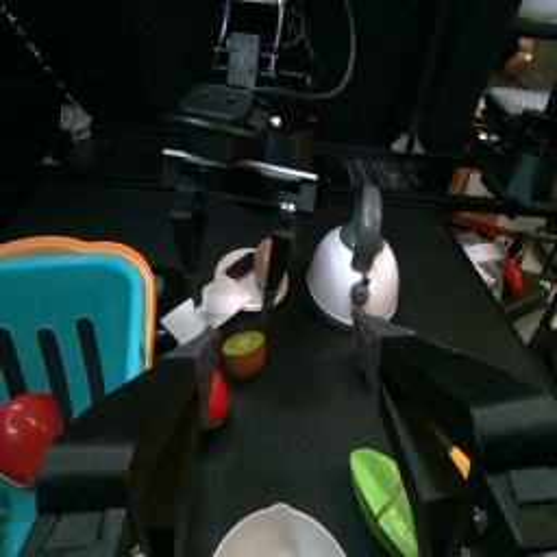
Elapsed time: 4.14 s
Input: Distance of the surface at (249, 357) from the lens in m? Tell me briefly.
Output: Close to 0.398 m.
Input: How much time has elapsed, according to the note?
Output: 4.14 seconds
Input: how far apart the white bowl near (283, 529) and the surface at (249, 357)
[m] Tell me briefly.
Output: Close to 0.149 m.
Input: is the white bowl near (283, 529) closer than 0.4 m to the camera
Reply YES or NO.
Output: YES.
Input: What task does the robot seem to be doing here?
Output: It seems to be picking up and sorting toy food and kitchen items on a dark table.
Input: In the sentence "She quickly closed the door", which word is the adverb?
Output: The adverb is "quickly".
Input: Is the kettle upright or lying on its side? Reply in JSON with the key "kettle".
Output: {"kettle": "upright"}
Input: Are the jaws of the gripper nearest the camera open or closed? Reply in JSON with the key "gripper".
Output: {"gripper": "open"}
